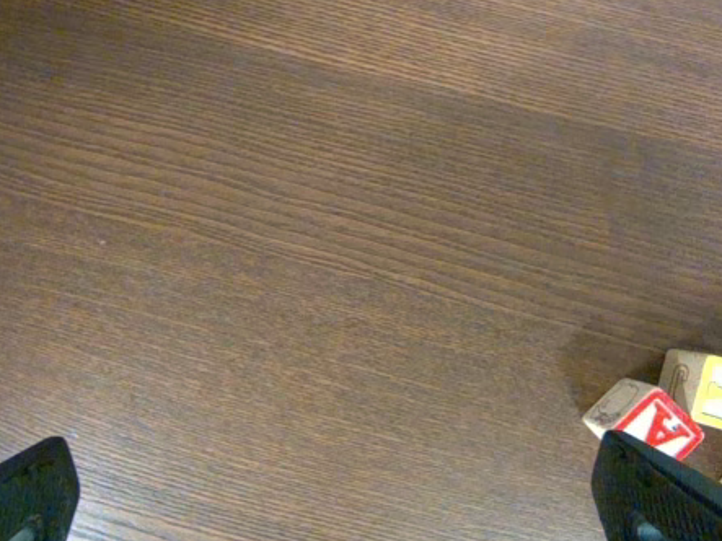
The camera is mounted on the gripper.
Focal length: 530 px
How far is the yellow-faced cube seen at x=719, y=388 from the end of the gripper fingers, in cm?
I'd put it at 21.3 centimeters.

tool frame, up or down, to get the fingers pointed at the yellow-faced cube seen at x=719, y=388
You'd move down.

